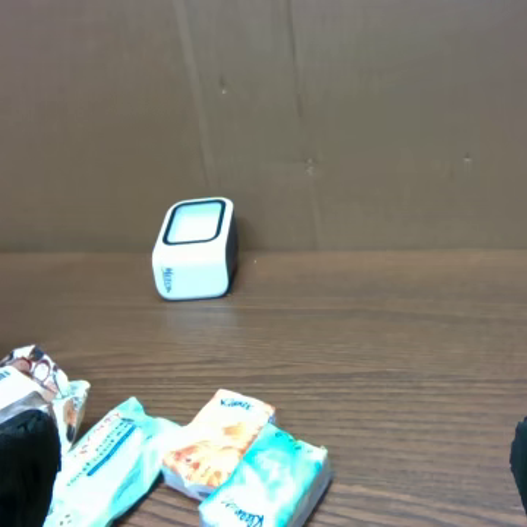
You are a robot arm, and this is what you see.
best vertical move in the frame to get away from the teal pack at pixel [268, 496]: up
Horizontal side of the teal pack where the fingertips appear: right
